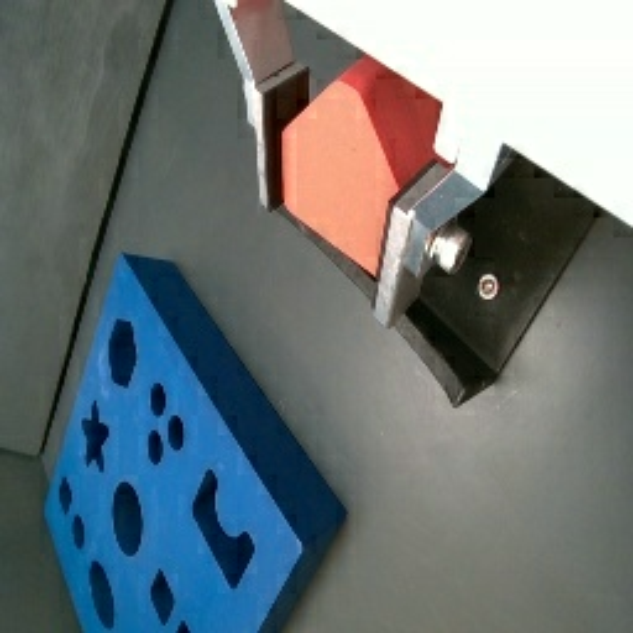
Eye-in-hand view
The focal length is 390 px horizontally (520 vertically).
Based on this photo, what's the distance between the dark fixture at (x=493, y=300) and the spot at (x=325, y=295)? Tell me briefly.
approx 10.6 cm
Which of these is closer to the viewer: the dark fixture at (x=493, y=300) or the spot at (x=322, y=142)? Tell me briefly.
The spot at (x=322, y=142) is in front.
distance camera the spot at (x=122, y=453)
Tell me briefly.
I'd say 30.7 cm.
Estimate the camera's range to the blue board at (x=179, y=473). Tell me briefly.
Close to 26.6 cm.
